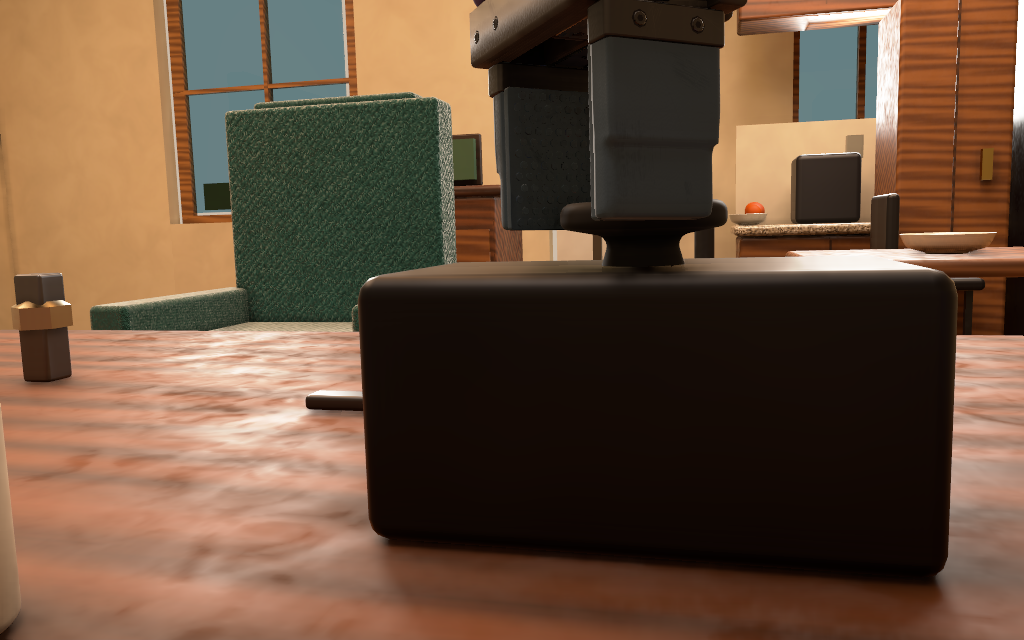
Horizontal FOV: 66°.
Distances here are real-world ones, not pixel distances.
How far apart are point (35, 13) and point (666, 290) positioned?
24.124ft

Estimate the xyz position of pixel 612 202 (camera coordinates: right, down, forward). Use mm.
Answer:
(29, -34, 228)

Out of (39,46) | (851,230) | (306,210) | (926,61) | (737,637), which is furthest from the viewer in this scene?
(39,46)

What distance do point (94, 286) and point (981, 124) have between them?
6.087 meters

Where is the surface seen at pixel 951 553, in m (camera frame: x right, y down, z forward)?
(0.137, 0.073, 0.246)

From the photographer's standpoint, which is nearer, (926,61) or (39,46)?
(926,61)

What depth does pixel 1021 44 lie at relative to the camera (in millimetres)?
3459

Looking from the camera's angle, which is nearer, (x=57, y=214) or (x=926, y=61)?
(x=926, y=61)

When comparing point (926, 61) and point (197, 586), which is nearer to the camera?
point (197, 586)

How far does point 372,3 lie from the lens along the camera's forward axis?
5456 mm

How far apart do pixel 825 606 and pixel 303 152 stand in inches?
114.72

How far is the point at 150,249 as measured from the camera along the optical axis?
6.118 m

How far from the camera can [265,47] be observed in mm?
5728

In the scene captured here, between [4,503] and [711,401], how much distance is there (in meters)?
0.197

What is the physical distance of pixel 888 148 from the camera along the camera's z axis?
11.854 ft

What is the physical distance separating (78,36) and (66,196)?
122.6 cm

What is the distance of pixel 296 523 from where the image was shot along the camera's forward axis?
0.286 metres

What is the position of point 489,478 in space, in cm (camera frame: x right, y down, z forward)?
(-0.7, 5.0, 25.1)

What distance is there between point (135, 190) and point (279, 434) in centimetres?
640.3

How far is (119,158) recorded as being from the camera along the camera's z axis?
6.087 m

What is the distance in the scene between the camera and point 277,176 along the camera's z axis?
295.0 cm

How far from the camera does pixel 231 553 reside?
26.1 cm

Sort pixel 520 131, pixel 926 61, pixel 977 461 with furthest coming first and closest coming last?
pixel 926 61, pixel 977 461, pixel 520 131
